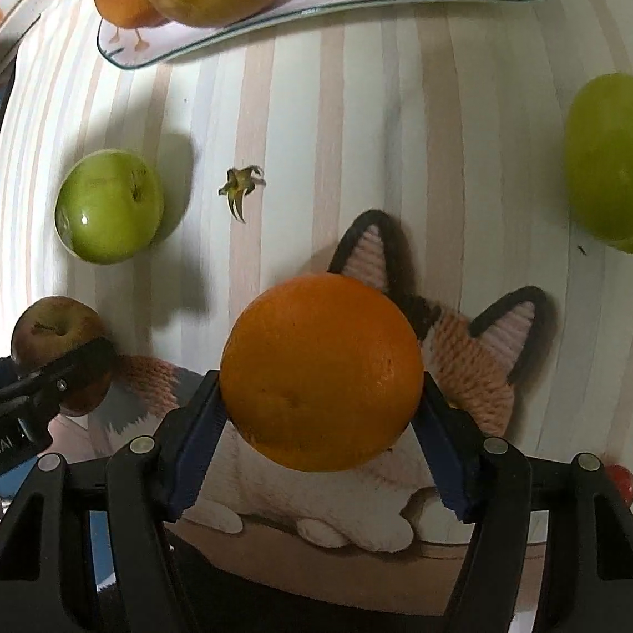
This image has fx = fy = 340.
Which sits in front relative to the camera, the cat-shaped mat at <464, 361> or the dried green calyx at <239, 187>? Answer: The cat-shaped mat.
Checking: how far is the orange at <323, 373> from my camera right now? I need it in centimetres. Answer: About 8.6 cm.
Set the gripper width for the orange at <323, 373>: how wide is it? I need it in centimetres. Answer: About 5.8 cm.
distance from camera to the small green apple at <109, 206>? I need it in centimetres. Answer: About 11.7 cm.
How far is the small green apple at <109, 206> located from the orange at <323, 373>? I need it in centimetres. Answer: About 10.6 cm.
